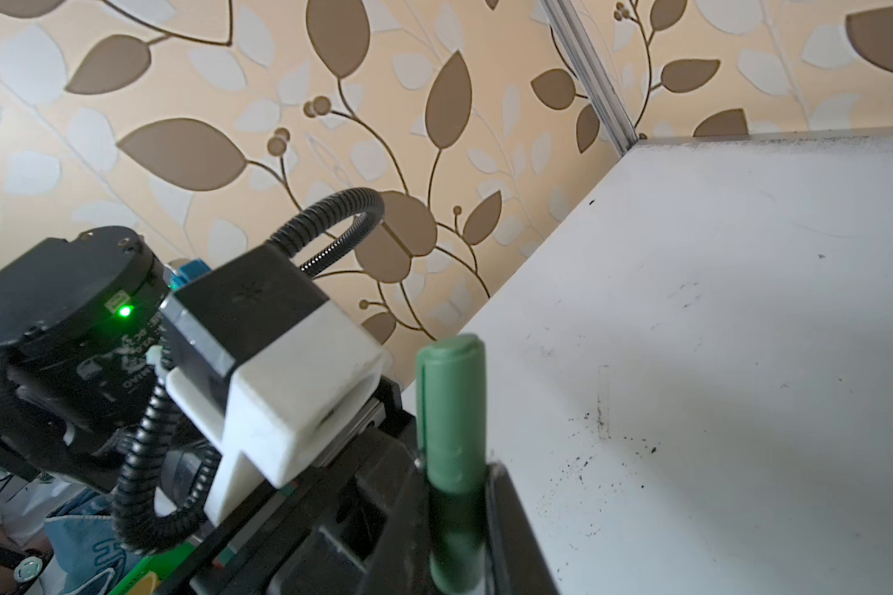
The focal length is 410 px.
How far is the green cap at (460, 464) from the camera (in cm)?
8.2
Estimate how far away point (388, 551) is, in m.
0.071
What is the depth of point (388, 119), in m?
0.682
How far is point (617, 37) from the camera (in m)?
0.701
